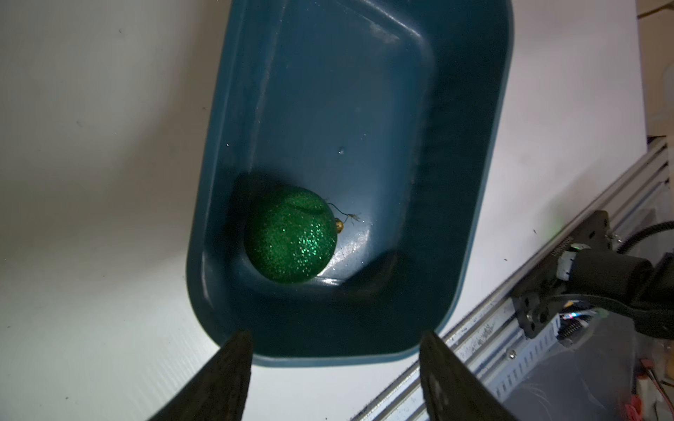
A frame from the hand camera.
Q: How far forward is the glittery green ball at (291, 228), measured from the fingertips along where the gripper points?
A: Close to 5 cm.
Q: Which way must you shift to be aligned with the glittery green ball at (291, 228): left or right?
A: Left for the glittery green ball at (291, 228).
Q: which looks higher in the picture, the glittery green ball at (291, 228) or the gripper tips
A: The glittery green ball at (291, 228) is higher in the picture.
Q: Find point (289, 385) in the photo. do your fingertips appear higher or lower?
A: The fingertips are higher in the photo.
